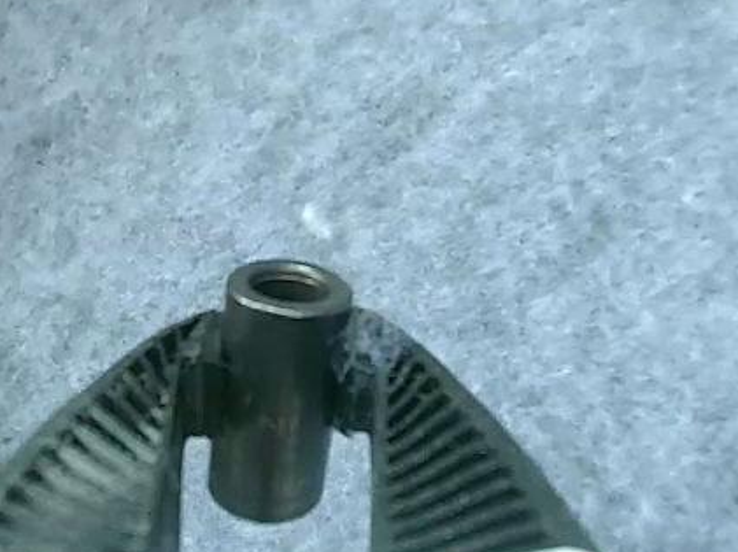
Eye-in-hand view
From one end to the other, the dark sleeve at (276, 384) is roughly 0.040 m.
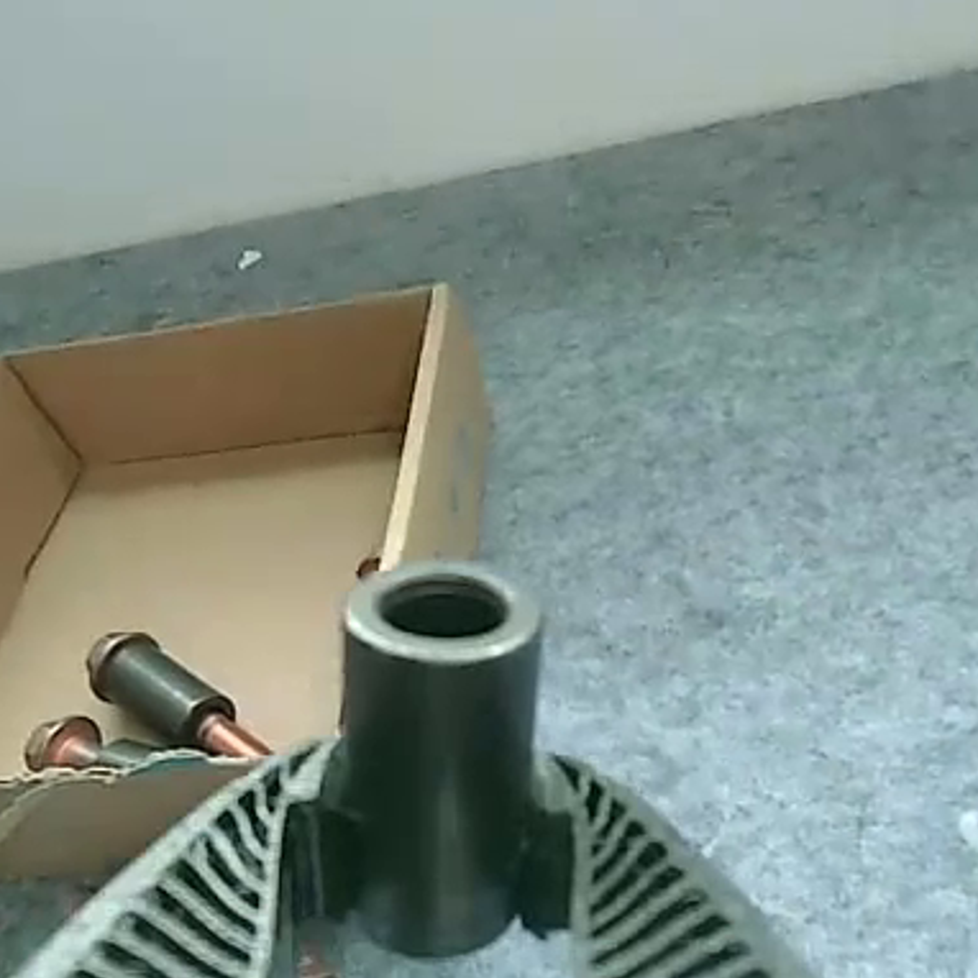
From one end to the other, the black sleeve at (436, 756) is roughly 0.039 m.
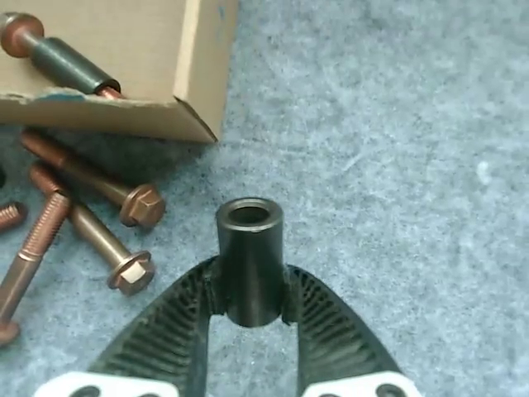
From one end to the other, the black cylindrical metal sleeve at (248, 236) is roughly 0.040 m.
